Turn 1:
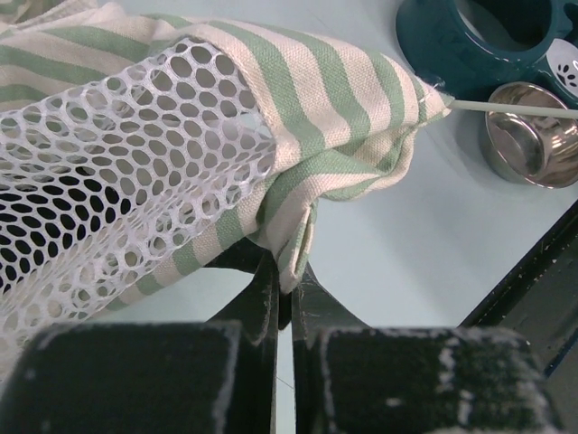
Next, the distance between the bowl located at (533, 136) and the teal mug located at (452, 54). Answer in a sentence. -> That's roughly 13.4 centimeters.
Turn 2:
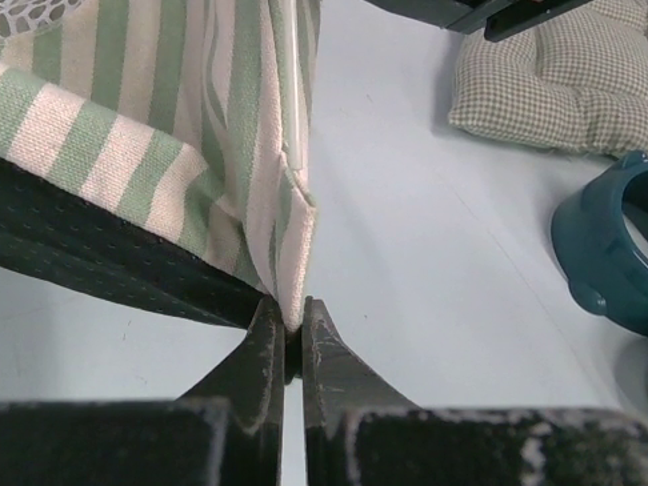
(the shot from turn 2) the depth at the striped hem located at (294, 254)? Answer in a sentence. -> The camera is 12.2 centimeters from the striped hem located at (294, 254).
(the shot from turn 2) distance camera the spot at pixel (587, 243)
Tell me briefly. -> Approximately 46.4 centimeters.
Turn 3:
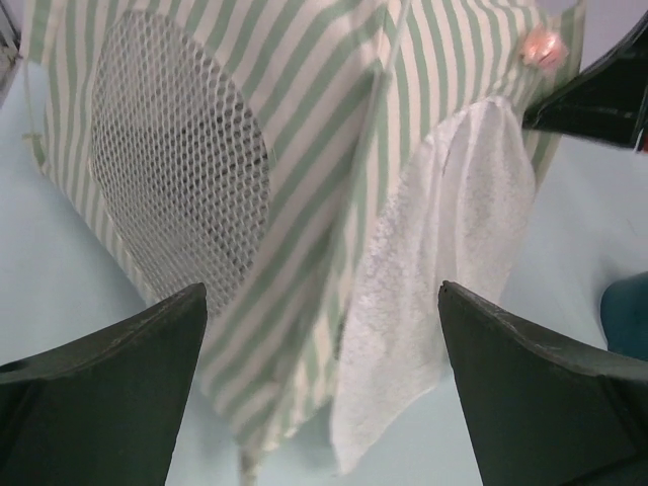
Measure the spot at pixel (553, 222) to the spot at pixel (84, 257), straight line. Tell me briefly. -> Best guess: 58.5 centimeters.
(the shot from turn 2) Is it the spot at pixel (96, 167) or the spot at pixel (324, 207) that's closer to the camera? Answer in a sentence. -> The closer one is the spot at pixel (96, 167).
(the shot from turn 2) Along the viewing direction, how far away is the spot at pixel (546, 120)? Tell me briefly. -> Estimated at 53.6 centimeters.
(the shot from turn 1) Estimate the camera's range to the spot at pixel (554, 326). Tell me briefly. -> About 33.1 centimeters.
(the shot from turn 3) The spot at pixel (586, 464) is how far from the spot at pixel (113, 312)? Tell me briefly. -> ~39.4 centimeters
